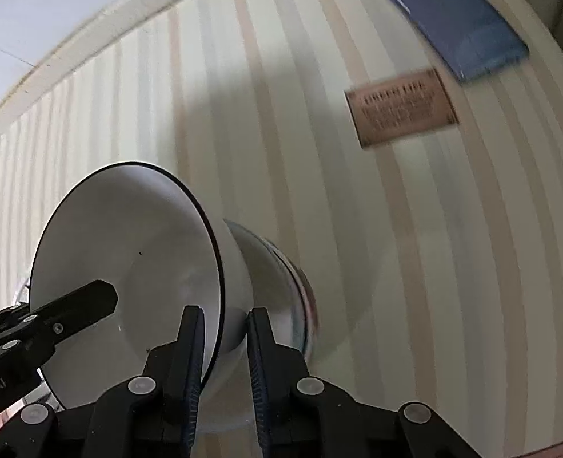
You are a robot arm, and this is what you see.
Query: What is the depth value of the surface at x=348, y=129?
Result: ~0.242 meters.
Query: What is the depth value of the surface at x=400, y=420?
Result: ~0.065 meters.
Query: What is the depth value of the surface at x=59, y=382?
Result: ~0.127 meters.
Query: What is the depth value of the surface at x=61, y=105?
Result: ~0.388 meters.
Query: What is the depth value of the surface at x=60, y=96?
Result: ~0.393 meters.
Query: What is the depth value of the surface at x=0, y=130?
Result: ~0.445 meters.
